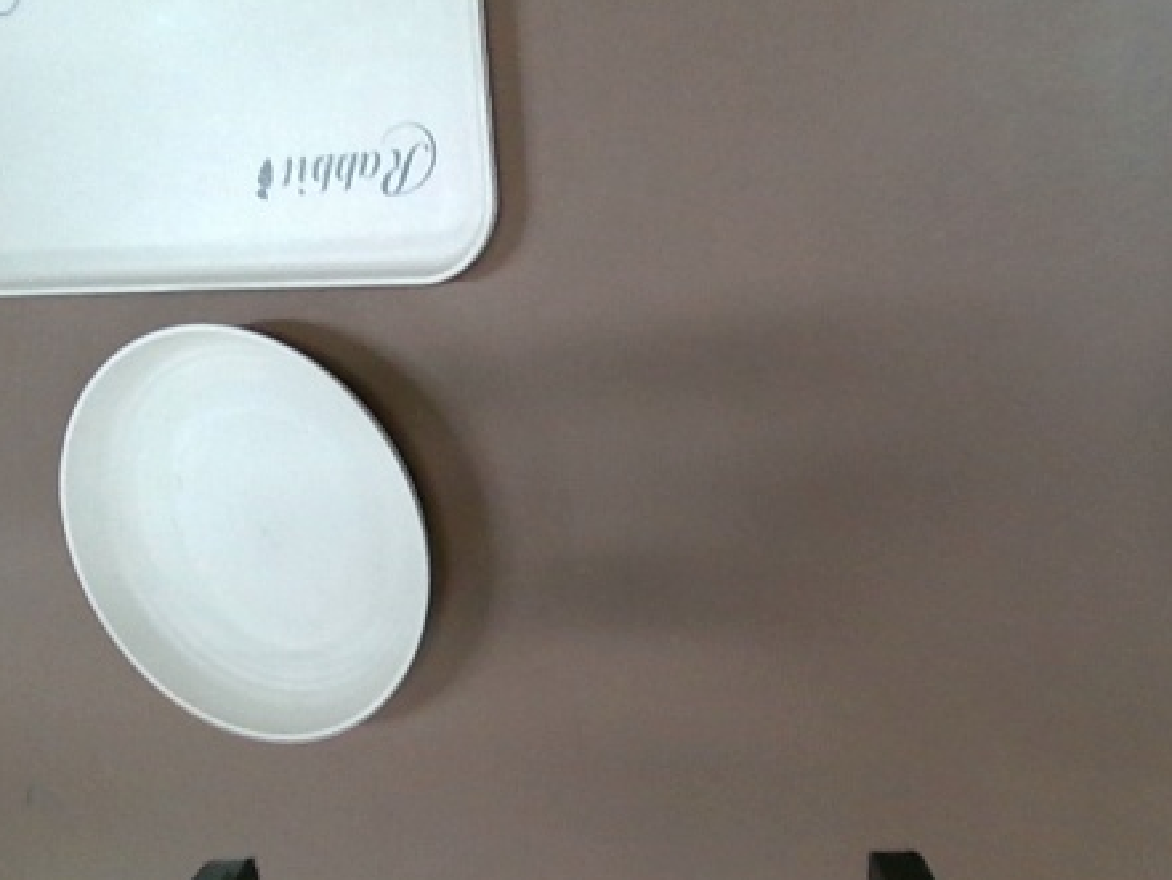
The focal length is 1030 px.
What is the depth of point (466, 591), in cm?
46.0
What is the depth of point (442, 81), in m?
0.396
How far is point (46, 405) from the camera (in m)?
0.510
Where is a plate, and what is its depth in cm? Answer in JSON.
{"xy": [240, 509], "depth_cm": 48.6}
